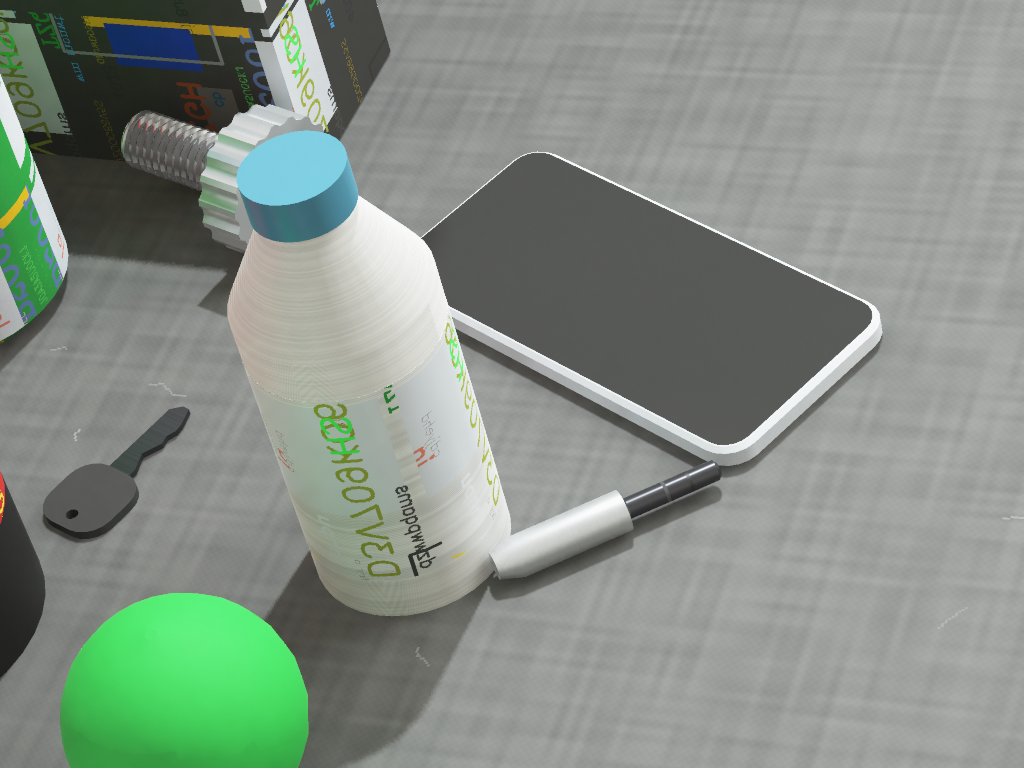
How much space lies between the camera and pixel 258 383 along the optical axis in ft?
3.05

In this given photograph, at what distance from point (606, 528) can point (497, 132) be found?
0.20 meters

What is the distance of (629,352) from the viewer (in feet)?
3.36

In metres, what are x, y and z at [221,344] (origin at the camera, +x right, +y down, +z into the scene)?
(-0.092, -0.012, 1.078)

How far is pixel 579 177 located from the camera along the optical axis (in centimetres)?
108.9

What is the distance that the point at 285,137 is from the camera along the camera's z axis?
2.987 ft

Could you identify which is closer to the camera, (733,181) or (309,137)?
(309,137)

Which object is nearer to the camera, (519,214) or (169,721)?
(169,721)

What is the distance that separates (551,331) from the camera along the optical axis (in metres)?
1.04

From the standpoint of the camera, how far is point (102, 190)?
114.8 centimetres

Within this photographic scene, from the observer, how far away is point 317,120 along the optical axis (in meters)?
1.12

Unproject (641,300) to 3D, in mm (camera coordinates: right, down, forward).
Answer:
(39, -25, 1040)

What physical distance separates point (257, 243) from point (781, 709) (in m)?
0.19

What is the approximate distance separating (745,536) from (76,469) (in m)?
0.21

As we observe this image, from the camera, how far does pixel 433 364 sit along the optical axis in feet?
3.04

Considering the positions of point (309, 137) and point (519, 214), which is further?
point (519, 214)

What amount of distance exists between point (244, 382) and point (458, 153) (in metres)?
0.12
